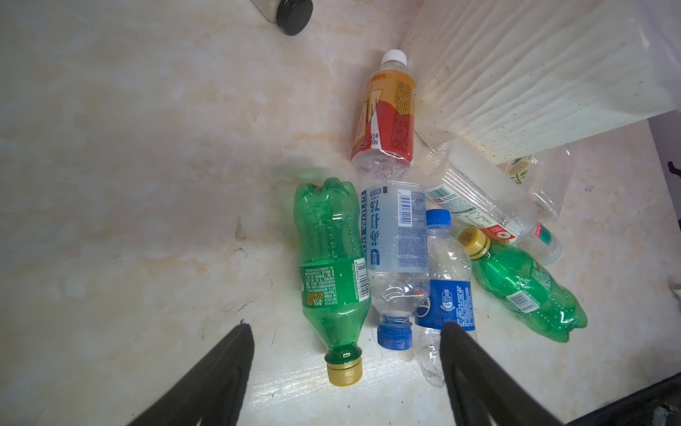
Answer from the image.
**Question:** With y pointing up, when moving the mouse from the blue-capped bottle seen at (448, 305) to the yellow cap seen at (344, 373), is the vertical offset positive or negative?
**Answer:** negative

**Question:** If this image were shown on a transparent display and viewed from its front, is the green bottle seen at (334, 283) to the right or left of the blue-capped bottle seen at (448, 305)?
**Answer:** left

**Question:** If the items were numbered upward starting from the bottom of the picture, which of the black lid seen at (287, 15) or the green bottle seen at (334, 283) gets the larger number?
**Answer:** the black lid

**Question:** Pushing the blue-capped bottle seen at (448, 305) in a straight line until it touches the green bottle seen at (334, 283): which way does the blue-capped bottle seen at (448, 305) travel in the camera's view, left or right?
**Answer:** left

